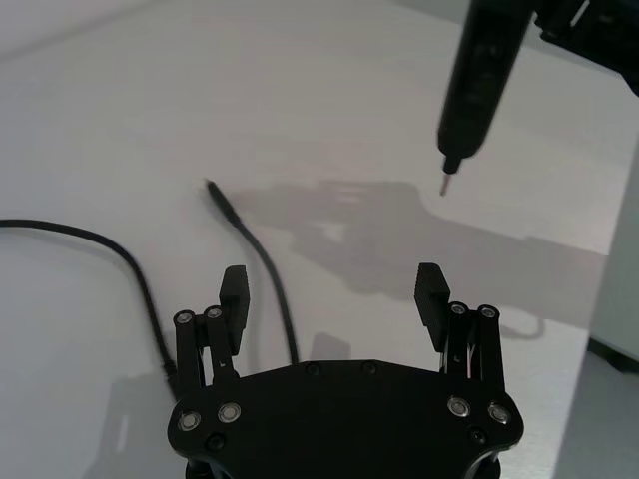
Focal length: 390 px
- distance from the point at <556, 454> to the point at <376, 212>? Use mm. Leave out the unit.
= 162
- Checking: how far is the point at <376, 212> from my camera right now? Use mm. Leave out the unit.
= 265
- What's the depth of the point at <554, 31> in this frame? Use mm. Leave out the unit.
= 133
